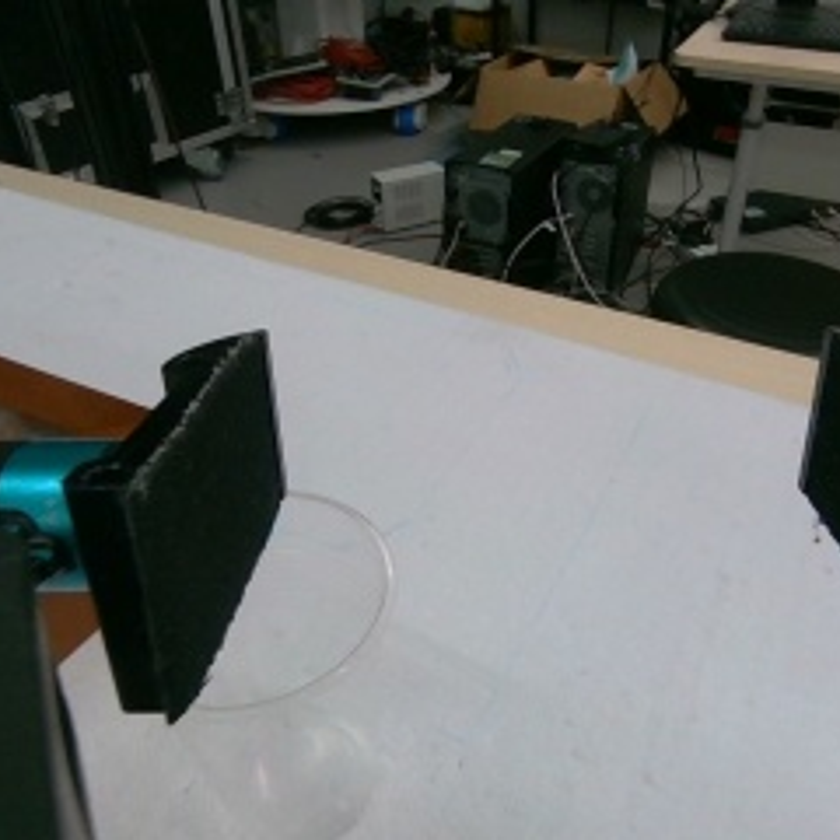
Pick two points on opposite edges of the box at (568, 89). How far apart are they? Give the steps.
Actual size ≈ 70.8 cm
Endpoints: (481, 88), (681, 92)
Size in pixels = sqrt((681 - 481)^2 + (92 - 88)^2) = 200 px
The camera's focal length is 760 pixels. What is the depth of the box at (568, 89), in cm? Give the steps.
Distance from the camera = focal length * actual size / size in pixels = 760 * 70.8 / 200 = 269.0 cm
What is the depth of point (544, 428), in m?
0.39
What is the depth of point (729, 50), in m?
1.27
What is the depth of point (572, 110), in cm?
260.2
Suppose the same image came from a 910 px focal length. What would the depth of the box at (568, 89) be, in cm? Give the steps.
Distance from the camera = focal length * actual size / size in pixels = 910 * 70.8 / 200 = 322.1 cm
